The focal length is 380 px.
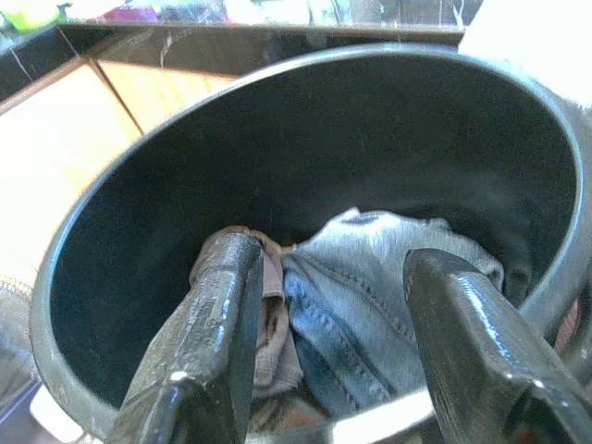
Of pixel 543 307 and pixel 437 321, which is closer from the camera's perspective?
pixel 437 321

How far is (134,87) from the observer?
0.95m

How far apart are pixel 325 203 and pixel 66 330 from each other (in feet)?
0.87

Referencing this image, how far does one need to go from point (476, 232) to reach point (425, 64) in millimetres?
145

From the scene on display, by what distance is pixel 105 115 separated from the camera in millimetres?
1143

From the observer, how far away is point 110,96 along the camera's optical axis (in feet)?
3.58

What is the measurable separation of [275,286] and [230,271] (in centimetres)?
25.5

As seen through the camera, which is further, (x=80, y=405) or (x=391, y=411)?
(x=80, y=405)

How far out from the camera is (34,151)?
1048 millimetres

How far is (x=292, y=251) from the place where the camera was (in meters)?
0.37

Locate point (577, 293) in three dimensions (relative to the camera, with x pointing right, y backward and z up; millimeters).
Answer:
(87, -122, -23)

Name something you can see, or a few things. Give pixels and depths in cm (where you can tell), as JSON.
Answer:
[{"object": "brownish garment", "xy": [270, 324], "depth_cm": 30.7}, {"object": "black bucket", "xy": [370, 139]}]

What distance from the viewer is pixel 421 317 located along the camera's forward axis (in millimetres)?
89

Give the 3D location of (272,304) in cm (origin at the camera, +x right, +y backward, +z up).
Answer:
(-2.9, -31.8, -7.0)

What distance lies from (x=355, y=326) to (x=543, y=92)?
0.686 feet

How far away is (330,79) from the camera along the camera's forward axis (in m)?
0.32

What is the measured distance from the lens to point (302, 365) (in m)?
0.30

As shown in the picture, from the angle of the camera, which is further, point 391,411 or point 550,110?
point 550,110
